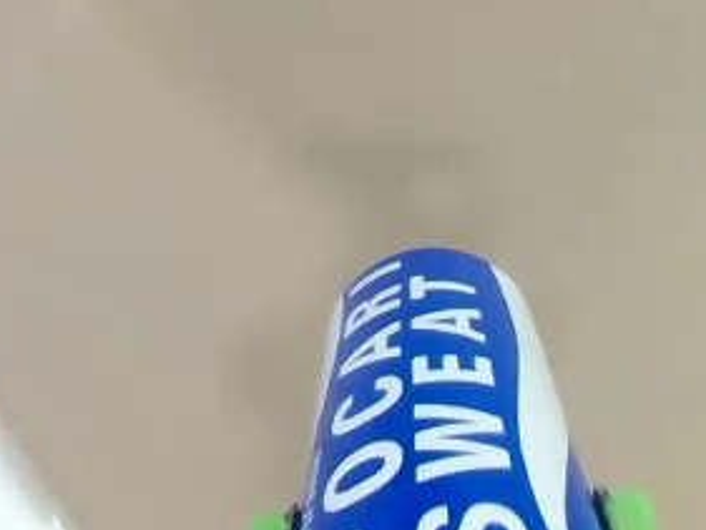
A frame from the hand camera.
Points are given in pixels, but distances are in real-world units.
distance pixel (x=8, y=129) to pixel (x=571, y=51) - 29.4 centimetres
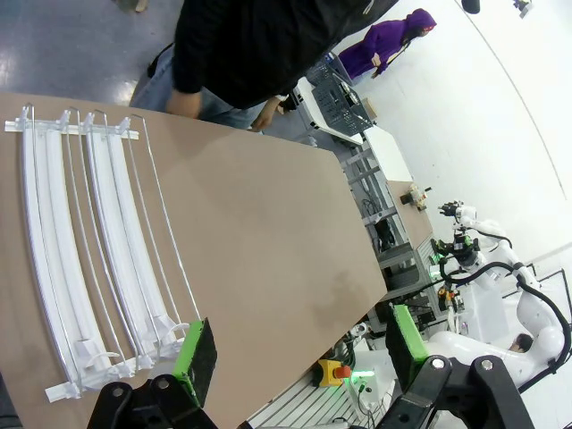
distance the dispenser at (x=90, y=242) to pixel (x=357, y=290) - 79.9 centimetres
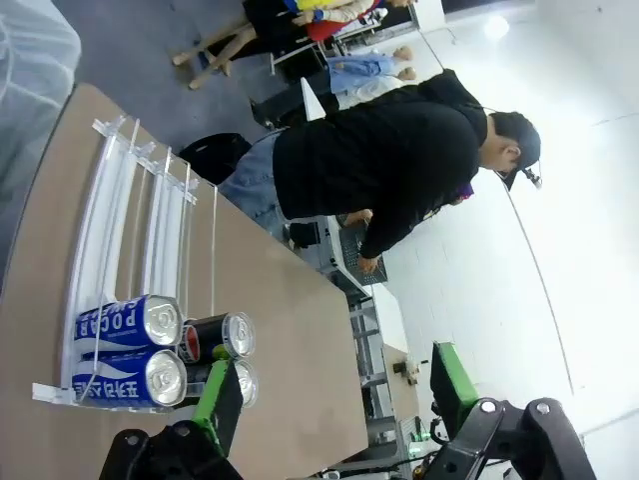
distance the black can at (x=215, y=335) to the blue cans at (x=125, y=324) - 12.2 centimetres
